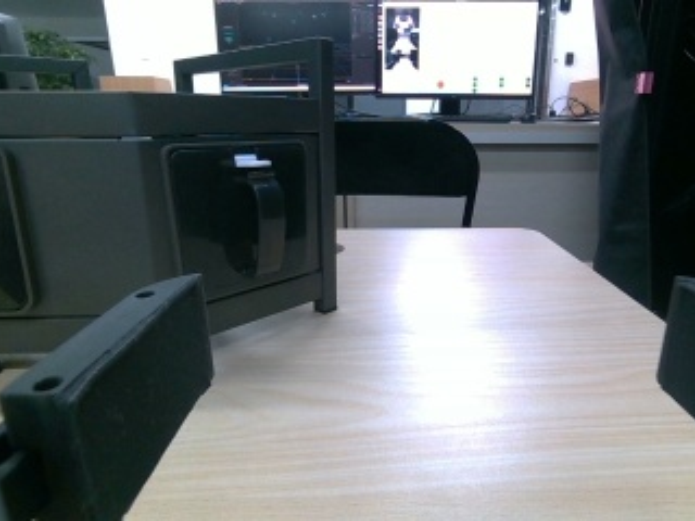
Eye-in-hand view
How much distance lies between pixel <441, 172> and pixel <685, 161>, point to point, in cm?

69.4 cm.

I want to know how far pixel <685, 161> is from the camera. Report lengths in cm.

114.6 cm.

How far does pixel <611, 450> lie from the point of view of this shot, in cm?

16.2 cm.

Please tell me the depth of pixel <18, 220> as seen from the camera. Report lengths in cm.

20.9 cm.

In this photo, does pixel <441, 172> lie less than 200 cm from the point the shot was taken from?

Yes.

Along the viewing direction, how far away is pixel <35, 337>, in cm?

22.7 cm.

